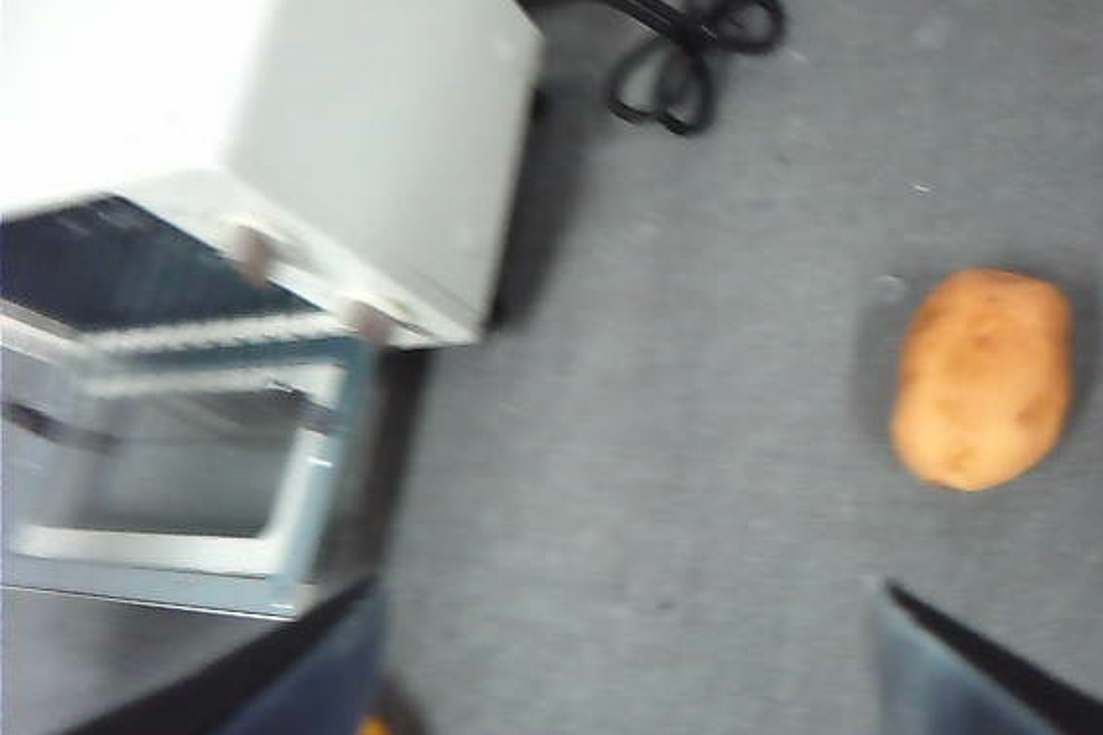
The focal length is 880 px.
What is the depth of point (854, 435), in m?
0.406
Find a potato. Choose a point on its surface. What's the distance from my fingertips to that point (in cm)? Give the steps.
Where the fingertips would meet: at (638, 597), depth ≈ 13.4 cm
Potato: at (985, 377), depth ≈ 33.3 cm
Ahead = object depth − fingertip depth = 33.3 − 13.4 = 19.9 cm
Right of the fingertips ≈ 13.1 cm
Down from the fingertips ≈ -4.5 cm
Straight-line distance = √(ahead² + right² + down²) = √(19.9² + 13.1² + (-4.5)²) = 24.2 cm
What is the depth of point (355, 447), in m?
0.516
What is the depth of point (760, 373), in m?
0.436
